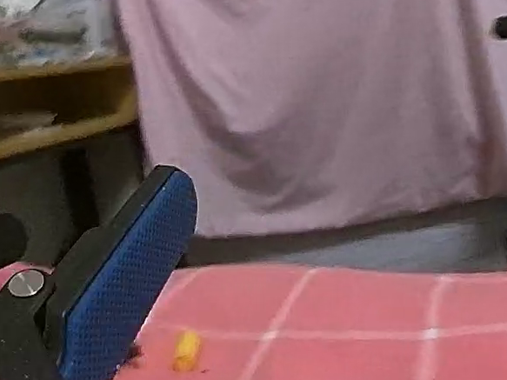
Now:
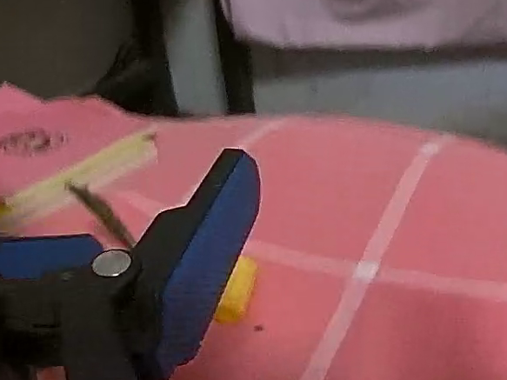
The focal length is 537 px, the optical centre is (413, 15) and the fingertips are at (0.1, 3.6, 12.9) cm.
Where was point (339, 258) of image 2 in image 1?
[250, 330]
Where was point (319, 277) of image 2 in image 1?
[238, 342]
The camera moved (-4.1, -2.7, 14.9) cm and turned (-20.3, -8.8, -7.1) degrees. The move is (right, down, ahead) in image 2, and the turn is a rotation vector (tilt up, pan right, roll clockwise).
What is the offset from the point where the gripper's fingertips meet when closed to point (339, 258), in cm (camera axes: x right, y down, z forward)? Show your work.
In image 1: (250, 330)
Lens distortion: too large to triangulate
Estimated depth ≈ 21.9 cm
Right of the camera ≈ -3.3 cm
Down from the camera ≈ 10.8 cm
From the fingertips = (right, down, depth) − fingertips = (-3.3, 10.8, 21.9) − (0.1, 3.6, 12.9) = (-3.4, 7.2, 9.0) cm
Between the fingers? no
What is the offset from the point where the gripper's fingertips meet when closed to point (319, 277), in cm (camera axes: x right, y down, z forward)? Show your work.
In image 1: (238, 342)
Lens distortion: too large to triangulate
Estimated depth ≈ 20.8 cm
Right of the camera ≈ -4.0 cm
Down from the camera ≈ 11.3 cm
From the fingertips = (right, down, depth) − fingertips = (-4.0, 11.3, 20.8) − (0.1, 3.6, 12.9) = (-4.1, 7.7, 7.9) cm
Between the fingers? no
